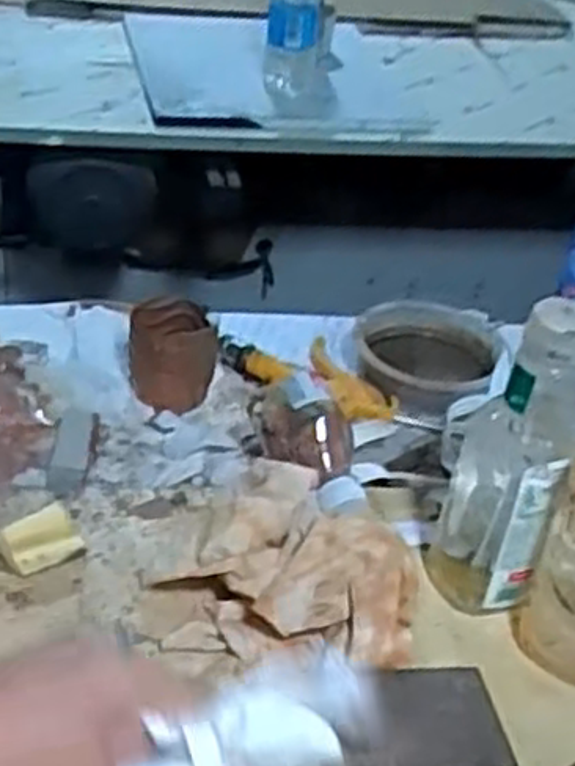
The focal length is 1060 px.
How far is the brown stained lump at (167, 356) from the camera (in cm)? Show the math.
Edges: (175, 297), (175, 415)
True size ~ 9.2 cm
Size in pixels = 415 - 297 = 118 px
Distance from the camera = focal length * true size / size in pixels = 1060 * 9.2 / 118 = 82.6 cm
